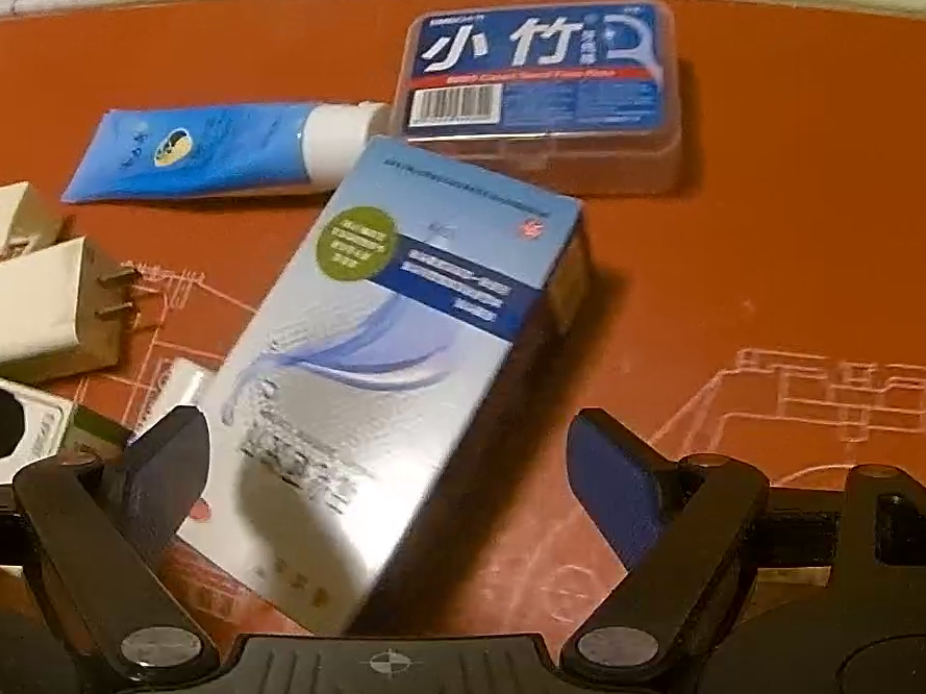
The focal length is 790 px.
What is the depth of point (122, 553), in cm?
7.3
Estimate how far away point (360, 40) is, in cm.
28.8
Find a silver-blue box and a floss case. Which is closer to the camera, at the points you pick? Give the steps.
Silver-blue box: pixel (392, 339), depth ≈ 18.1 cm
Floss case: pixel (543, 83), depth ≈ 21.5 cm
Compare the depths: 18.1 < 21.5
Answer: silver-blue box
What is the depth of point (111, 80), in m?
0.33
